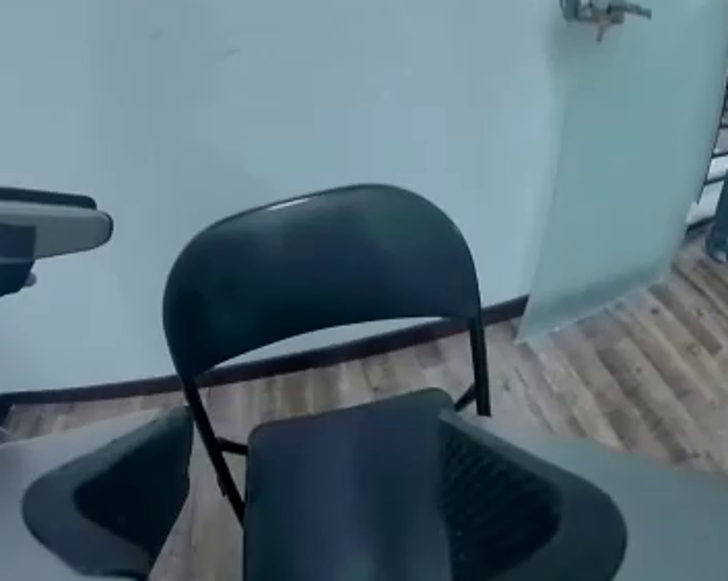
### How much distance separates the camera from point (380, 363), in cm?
113.6

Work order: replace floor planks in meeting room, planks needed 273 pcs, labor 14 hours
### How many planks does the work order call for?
273 pcs

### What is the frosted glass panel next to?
The frosted glass panel is next to the pale wall, on its right side.

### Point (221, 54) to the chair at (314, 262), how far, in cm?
47.1

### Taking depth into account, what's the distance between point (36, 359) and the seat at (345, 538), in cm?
128.8

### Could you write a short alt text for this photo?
A dark folding chair stands on a wood-look floor near a pale wall and a frosted glass panel.

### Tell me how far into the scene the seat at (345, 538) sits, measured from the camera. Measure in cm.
41.0

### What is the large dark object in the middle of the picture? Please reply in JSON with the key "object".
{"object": "folding chair"}

